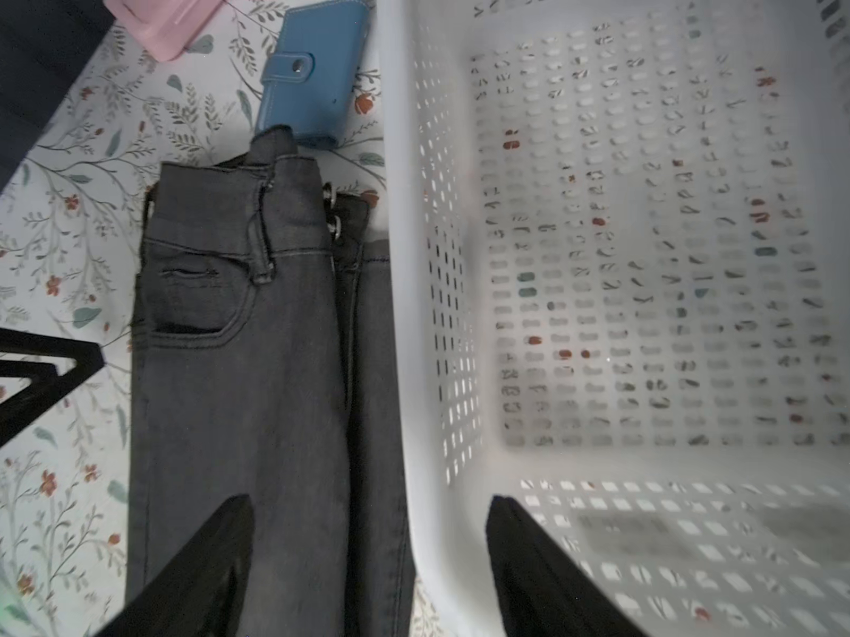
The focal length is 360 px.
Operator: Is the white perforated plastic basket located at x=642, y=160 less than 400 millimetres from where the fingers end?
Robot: yep
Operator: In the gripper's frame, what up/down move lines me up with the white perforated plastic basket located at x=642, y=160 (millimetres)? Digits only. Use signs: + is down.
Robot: -69
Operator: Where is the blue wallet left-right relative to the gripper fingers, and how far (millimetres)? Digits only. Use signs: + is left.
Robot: +51
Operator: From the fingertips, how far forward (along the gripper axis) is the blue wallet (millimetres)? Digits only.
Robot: 254
